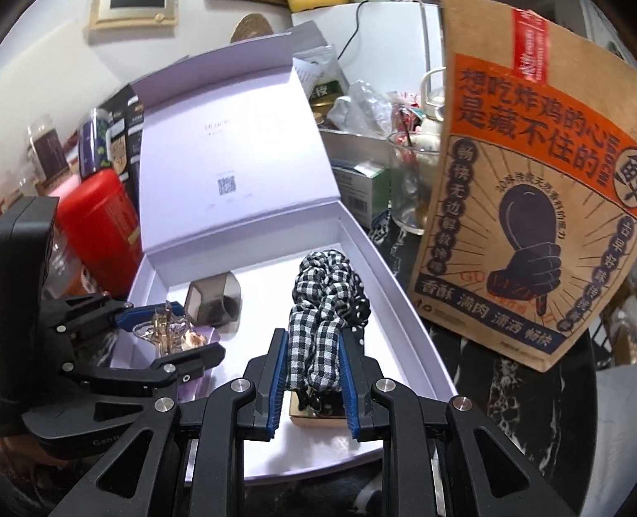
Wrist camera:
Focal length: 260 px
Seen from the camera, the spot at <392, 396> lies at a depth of seven centimetres.
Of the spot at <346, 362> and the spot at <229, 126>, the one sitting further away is the spot at <229, 126>.
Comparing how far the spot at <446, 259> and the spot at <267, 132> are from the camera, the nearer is the spot at <446, 259>.
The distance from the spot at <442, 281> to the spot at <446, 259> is two centimetres.
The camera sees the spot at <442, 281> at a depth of seventeen centimetres.
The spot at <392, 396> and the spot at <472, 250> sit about twelve centimetres from each other.
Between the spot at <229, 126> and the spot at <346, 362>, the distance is twenty-eight centimetres.
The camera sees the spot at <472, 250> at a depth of fourteen centimetres.
